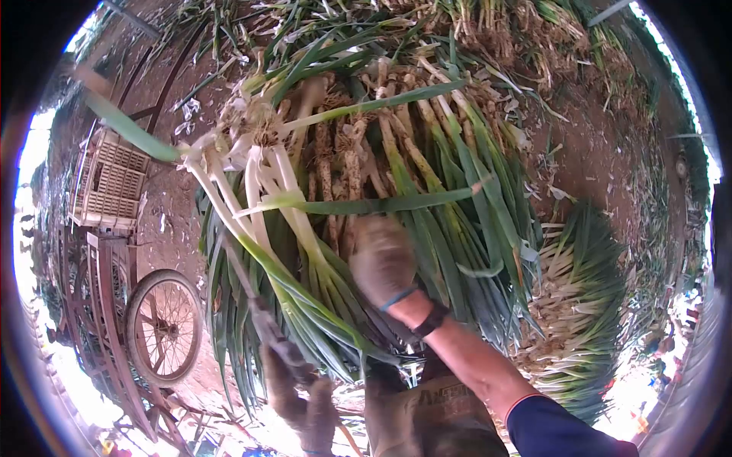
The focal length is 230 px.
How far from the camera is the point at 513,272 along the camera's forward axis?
0.489m

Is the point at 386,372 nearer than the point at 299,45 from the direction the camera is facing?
Yes

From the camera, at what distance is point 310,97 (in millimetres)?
488

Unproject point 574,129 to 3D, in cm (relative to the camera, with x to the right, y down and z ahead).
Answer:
(157.2, -83.6, 116.4)

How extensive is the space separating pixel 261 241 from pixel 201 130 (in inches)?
52.24

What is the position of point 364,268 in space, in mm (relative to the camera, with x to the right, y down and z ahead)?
(-15, 54, 391)

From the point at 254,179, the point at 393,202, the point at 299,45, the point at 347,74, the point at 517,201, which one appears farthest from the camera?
the point at 299,45

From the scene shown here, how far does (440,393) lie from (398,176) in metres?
0.596

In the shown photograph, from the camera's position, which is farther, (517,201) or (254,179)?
(517,201)

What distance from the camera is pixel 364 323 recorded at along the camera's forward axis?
22.78 inches

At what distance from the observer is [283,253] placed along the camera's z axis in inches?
19.63

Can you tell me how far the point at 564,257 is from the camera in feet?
3.667

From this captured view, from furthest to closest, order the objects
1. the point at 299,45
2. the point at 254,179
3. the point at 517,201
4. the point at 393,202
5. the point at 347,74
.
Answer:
the point at 299,45, the point at 517,201, the point at 347,74, the point at 393,202, the point at 254,179

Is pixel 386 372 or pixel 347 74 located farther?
pixel 386 372

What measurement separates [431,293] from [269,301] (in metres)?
0.417

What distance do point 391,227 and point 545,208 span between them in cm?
137.8

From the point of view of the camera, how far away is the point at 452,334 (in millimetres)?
318

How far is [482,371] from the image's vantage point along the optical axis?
0.918 feet

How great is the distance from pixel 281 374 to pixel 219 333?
32.3cm

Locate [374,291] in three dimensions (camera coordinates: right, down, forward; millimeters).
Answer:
(2, 92, 382)

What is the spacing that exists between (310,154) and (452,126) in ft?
1.297

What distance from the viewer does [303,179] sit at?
51.4 centimetres

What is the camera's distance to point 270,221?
44.6 centimetres
